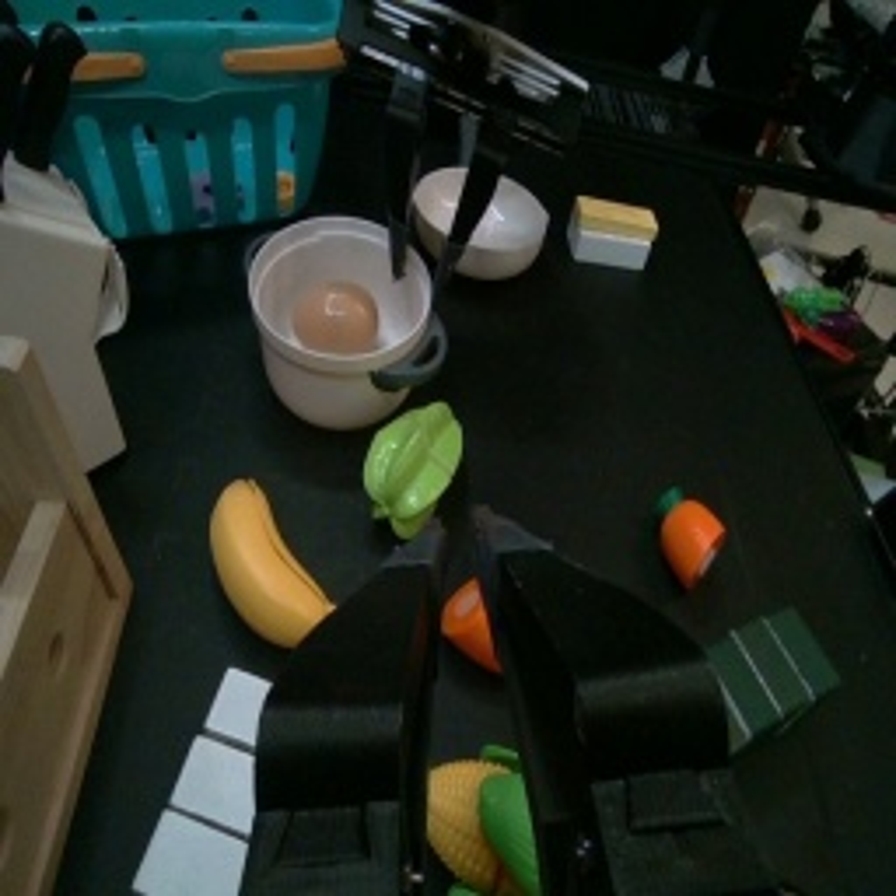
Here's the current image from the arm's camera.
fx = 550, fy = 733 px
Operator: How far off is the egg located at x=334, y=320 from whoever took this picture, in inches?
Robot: approx. 14.1 inches
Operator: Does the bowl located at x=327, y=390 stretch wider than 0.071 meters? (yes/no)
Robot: yes
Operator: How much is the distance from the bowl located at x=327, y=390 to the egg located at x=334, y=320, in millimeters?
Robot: approx. 48 millimeters
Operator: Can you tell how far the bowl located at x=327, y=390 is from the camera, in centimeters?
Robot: approx. 32.7 centimeters
